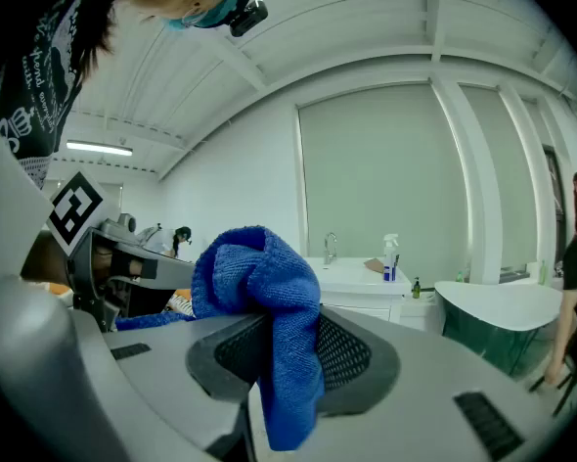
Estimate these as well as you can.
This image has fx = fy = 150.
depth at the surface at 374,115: 117 centimeters
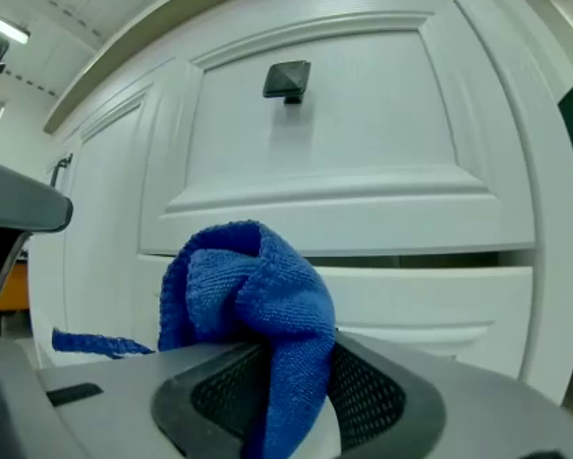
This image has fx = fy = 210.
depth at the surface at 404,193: 10 centimeters
